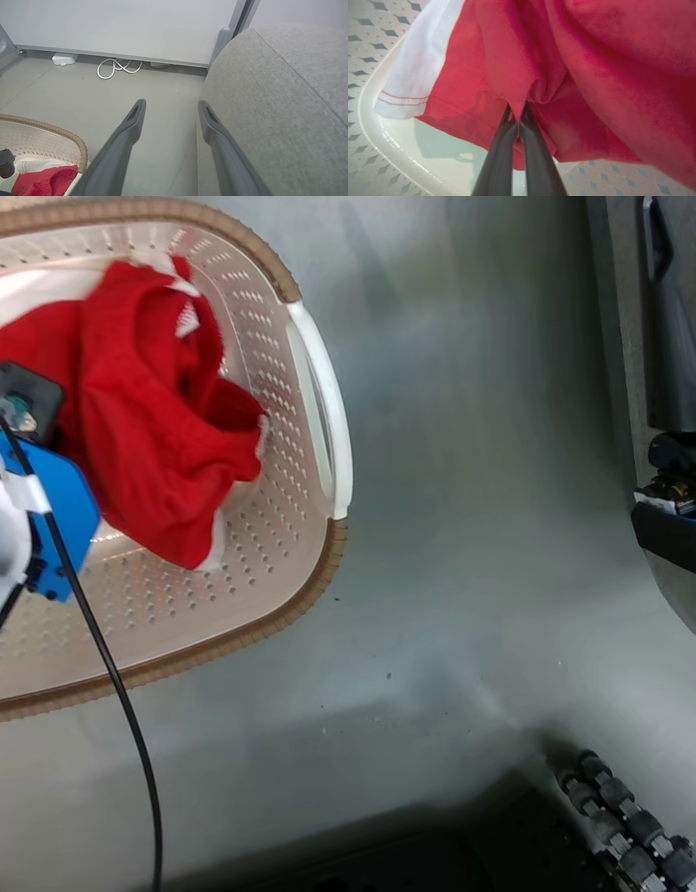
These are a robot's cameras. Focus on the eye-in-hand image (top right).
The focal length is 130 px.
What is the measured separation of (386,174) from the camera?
4.28 inches

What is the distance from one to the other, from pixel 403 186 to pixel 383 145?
43mm

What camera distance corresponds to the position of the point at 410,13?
0.300 feet

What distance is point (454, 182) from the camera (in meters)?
0.14

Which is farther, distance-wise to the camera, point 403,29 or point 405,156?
point 405,156

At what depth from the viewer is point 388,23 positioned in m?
0.09

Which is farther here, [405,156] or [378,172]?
[405,156]

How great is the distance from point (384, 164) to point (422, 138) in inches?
1.43

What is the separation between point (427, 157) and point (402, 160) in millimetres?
21

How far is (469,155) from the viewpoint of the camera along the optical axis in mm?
134

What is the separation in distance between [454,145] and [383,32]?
0.11 m

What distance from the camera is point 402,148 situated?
0.415ft

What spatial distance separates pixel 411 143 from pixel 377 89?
0.06 m

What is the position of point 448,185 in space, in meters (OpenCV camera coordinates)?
(-0.078, 0.098, 0.136)

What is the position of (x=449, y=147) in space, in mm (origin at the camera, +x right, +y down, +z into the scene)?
(-73, 54, 131)

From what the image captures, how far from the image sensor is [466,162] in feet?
0.45

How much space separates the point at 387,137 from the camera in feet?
0.40

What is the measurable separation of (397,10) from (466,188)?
17.3 centimetres

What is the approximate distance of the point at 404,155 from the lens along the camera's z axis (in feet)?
0.41

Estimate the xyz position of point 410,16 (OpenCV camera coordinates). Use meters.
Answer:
(-0.082, -0.056, 0.093)
